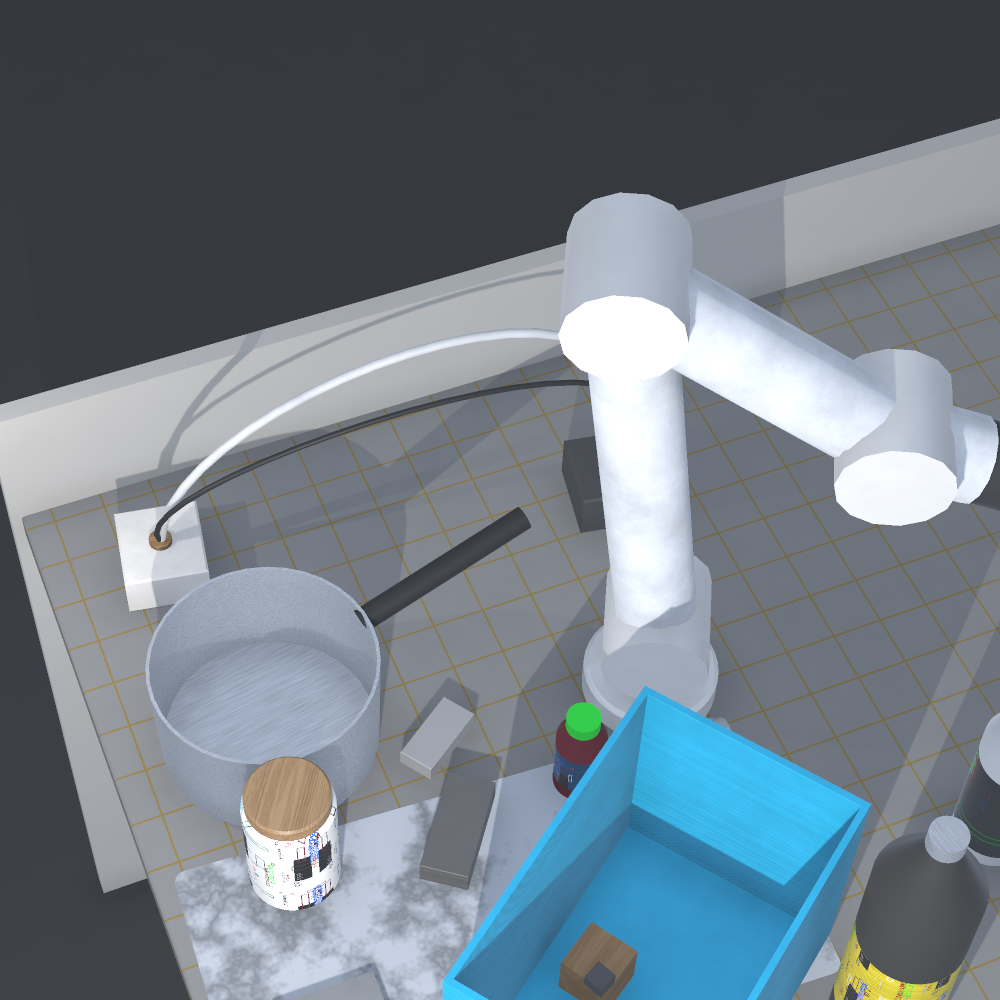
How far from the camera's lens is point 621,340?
5.264 feet

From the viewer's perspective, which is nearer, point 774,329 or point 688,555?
point 774,329

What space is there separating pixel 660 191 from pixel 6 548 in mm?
1158

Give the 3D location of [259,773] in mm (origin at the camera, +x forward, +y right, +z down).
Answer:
(1835, -196, 223)

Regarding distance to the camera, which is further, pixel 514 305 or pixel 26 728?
pixel 26 728

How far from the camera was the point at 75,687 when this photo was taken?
2.40 m

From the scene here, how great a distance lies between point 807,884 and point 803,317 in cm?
69.1

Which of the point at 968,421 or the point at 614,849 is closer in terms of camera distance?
the point at 968,421

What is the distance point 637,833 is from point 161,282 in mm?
1660

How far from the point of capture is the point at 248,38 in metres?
3.70

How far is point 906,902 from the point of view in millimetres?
1650

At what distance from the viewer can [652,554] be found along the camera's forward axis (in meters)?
1.83

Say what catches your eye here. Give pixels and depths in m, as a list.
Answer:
- bottle (915, 918): 1.650 m

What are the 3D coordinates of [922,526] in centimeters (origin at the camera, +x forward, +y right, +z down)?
(217.2, 40.7, 2.6)

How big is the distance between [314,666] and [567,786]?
263mm

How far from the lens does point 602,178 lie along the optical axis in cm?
352.4

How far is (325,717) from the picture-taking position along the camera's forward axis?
6.630 feet

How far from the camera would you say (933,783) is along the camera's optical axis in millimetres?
2001
